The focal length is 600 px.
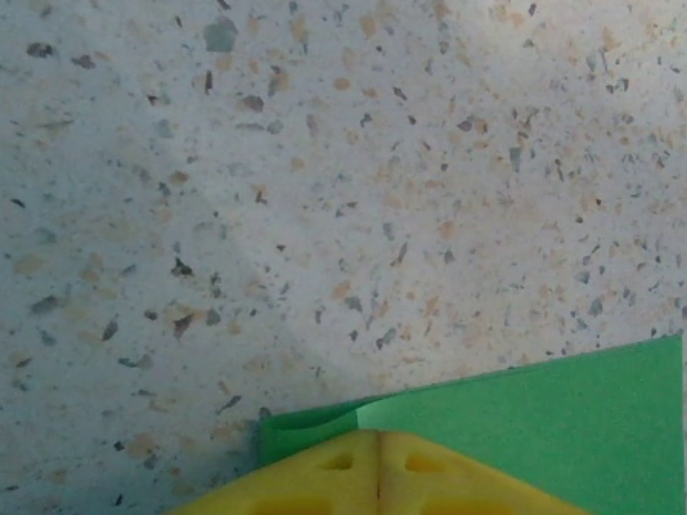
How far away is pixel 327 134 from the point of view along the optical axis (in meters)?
0.090

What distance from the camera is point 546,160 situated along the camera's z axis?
10.9 cm

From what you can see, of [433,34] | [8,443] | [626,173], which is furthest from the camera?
[626,173]

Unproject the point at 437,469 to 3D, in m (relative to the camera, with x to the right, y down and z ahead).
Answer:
(0.013, 0.028, 0.079)

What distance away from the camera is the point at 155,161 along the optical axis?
0.260ft

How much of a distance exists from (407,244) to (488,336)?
0.024 meters

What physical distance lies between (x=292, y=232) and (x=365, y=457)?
3.3cm

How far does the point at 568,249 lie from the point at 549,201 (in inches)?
0.41

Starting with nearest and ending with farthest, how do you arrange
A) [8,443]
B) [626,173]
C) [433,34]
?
[8,443] < [433,34] < [626,173]

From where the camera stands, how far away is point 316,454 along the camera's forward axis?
0.270 ft

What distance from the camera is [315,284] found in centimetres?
9.0

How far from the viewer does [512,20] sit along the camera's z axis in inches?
4.09

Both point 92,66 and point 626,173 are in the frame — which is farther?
point 626,173

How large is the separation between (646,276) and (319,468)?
3.29 inches

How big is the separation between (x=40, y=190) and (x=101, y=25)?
22 millimetres

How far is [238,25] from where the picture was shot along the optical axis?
0.083 meters

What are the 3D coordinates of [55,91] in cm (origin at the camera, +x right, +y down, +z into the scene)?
(-3.5, -2.0, 7.4)

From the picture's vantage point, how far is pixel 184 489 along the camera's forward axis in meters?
0.083

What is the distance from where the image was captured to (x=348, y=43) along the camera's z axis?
0.090 m

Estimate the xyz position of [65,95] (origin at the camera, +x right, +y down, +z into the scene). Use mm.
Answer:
(-34, -20, 74)

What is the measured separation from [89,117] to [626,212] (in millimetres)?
100

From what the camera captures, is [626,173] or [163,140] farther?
[626,173]
